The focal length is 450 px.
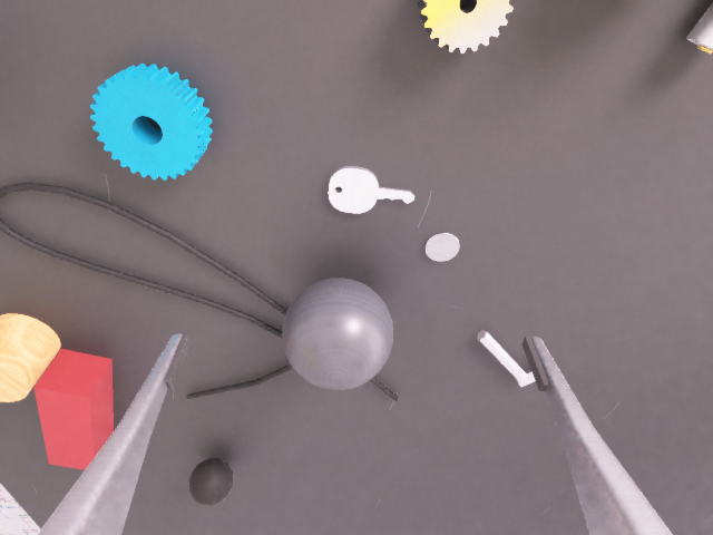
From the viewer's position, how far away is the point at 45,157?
23.9 cm

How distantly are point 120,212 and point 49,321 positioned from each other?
0.405 feet

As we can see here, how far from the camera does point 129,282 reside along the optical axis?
292 millimetres

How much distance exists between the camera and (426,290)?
0.957 feet

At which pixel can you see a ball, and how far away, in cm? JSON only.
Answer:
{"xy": [338, 333], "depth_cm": 23.7}

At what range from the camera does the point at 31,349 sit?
30.1 cm

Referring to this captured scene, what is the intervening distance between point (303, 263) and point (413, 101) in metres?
0.117

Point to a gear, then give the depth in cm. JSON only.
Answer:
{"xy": [139, 134], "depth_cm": 21.7}

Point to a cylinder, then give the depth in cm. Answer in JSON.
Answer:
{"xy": [23, 353], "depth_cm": 29.5}

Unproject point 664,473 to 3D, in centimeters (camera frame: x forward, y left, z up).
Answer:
(42.6, -29.4, -19.6)

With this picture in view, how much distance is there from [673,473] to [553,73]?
1.365 ft

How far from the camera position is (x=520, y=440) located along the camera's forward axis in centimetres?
39.6

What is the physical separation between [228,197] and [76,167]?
3.23 inches

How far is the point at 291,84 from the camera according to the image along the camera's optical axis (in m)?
0.214

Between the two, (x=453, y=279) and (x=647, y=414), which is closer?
(x=453, y=279)

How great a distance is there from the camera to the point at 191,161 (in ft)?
0.723

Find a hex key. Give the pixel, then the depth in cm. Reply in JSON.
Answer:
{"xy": [505, 359], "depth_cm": 32.0}

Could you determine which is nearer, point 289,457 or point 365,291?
point 365,291

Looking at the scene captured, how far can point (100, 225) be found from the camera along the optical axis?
0.870 feet

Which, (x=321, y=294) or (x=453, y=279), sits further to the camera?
(x=453, y=279)

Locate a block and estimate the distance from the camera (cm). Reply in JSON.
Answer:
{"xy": [76, 407], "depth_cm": 31.8}

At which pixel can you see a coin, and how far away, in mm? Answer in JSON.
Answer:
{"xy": [441, 246], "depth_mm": 268}

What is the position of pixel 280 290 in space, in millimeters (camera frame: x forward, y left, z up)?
(294, 50, -15)
